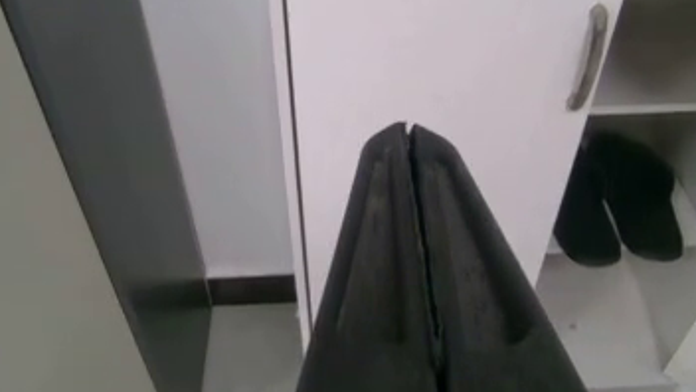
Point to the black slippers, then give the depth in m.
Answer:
[619,196], 0.817 m

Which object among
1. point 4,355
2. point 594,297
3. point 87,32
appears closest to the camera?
point 87,32

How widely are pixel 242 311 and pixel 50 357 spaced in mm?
404

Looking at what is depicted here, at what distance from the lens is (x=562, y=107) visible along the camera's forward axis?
539mm

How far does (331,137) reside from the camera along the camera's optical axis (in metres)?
0.544

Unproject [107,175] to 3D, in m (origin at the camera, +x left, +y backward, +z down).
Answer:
(0.233, -0.638, -0.021)

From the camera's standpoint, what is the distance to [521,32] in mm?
483

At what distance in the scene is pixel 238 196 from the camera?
99.4 cm

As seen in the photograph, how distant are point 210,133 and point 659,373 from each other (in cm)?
70.1

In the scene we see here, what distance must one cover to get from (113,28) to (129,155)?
13.3cm

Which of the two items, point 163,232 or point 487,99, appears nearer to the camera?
point 487,99

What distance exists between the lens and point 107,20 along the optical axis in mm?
640

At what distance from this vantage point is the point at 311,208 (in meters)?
0.606

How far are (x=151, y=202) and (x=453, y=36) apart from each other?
1.481 feet

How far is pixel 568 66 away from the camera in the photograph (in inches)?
20.04

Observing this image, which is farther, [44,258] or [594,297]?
[594,297]

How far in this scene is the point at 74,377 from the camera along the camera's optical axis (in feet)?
2.625

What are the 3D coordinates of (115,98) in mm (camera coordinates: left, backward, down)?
(233, -658, -99)
